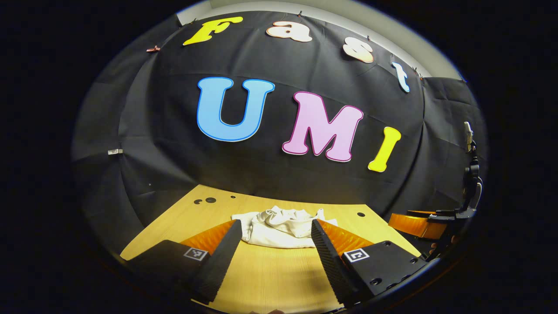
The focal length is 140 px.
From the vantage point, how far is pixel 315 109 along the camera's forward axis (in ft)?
1.738

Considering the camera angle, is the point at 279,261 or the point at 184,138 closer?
the point at 279,261

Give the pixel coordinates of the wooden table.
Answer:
(270,279)

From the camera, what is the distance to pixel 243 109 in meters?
0.518

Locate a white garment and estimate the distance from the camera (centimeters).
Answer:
(279, 226), 50.7 centimeters

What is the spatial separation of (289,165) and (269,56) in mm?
576

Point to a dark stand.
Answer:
[473,183]

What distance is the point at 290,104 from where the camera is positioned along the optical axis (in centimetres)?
52.3

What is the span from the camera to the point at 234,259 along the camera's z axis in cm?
31.5

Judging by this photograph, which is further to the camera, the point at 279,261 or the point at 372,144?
the point at 372,144

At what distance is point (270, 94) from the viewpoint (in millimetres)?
505

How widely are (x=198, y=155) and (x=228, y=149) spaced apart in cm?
17.2

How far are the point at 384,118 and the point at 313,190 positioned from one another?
0.587 metres

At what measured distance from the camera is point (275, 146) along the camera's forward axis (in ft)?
1.947

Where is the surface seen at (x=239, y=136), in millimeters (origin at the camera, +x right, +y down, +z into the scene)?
(-164, -116, 559)

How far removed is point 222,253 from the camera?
0.078 meters

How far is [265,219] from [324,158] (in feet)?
1.310

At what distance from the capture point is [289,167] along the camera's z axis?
0.641 m

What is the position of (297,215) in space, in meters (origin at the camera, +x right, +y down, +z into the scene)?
(0.090, 0.301, 0.622)

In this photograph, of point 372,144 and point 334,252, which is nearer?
point 334,252
